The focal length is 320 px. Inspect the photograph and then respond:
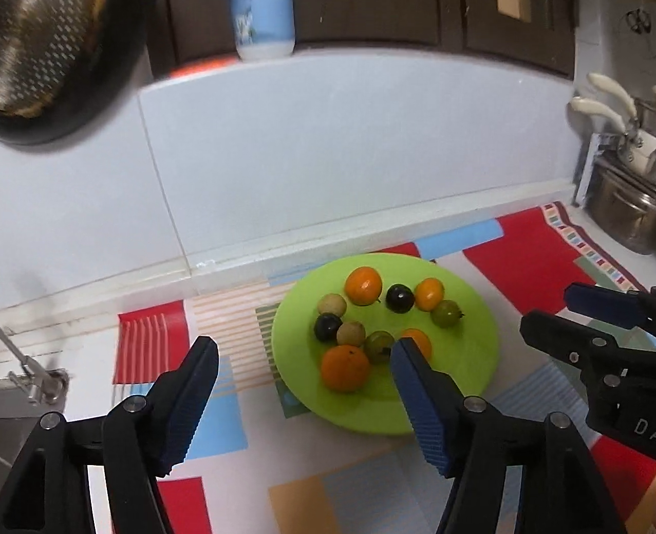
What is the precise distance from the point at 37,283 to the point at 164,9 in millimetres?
348

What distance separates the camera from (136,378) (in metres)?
0.255

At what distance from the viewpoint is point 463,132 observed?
348 mm

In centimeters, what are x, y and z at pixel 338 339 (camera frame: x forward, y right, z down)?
(27.1, 0.9, 6.3)

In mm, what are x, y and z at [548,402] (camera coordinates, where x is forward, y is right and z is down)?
(223, 209, 126)

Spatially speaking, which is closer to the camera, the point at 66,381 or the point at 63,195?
the point at 63,195

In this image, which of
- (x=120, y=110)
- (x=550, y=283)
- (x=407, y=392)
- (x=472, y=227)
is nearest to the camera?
(x=407, y=392)

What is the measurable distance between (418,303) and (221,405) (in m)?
0.215

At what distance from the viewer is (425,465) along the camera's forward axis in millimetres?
200

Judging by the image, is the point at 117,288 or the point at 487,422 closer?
the point at 487,422

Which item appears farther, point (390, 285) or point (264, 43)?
point (390, 285)

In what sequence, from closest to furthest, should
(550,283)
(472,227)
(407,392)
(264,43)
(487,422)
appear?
(487,422) → (407,392) → (264,43) → (550,283) → (472,227)

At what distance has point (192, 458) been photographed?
0.674 feet

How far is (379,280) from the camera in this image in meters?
0.318

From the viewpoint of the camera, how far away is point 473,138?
35.8cm

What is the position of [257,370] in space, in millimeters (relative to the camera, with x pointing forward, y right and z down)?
(278, -65, 97)

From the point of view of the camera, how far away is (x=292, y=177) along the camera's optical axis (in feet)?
1.025

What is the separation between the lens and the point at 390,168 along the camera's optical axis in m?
0.346

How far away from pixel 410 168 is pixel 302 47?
0.188 metres

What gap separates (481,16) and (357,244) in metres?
0.394

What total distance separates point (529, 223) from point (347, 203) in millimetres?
319

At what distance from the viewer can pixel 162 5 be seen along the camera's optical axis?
204 mm

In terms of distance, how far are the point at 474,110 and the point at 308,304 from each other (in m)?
0.313
